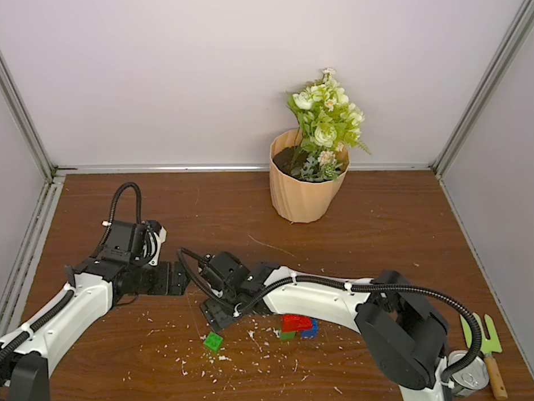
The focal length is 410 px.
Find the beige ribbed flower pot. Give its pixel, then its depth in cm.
(297, 200), 100.3 cm
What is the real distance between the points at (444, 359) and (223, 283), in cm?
35.0
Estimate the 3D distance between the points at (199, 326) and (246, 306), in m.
0.29
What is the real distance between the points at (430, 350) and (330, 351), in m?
0.39
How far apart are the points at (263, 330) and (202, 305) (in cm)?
16.5
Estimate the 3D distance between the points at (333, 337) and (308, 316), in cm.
33.0
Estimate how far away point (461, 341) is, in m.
0.90
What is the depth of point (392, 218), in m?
1.13
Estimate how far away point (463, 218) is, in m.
1.18
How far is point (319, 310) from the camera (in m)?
0.59
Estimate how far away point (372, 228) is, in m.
1.11
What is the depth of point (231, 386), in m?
0.84
